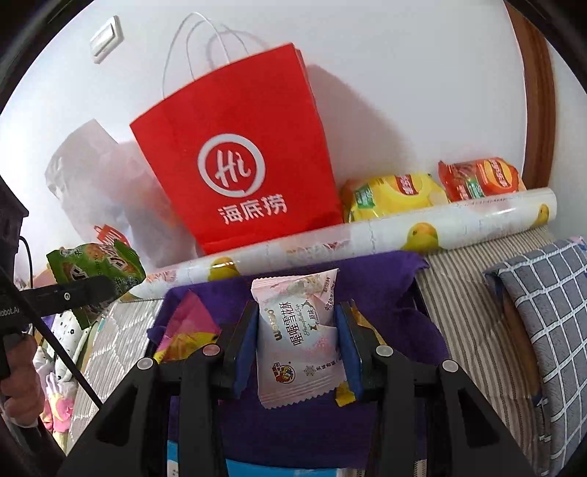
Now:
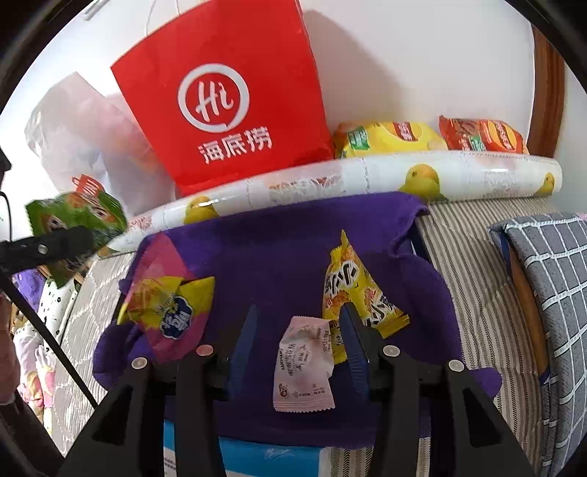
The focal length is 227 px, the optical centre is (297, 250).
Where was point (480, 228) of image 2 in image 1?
[477, 272]
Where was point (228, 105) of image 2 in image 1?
[246, 173]
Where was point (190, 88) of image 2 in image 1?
[209, 155]
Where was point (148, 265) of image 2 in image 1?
[181, 321]
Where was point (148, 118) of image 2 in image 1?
[169, 179]
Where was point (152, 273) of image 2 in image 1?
[186, 329]
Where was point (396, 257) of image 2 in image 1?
[398, 310]
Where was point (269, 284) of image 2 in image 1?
hidden
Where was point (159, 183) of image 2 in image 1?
[181, 239]
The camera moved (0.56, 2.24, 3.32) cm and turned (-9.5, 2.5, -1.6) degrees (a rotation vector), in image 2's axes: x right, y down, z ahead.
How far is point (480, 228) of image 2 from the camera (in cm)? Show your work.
In image 1: (477, 272)
Lens distortion: too large to triangulate
Depth ≈ 19.6 cm
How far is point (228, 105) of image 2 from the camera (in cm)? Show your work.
In image 1: (246, 173)
Lens distortion: too large to triangulate
Depth ≈ 19.8 cm
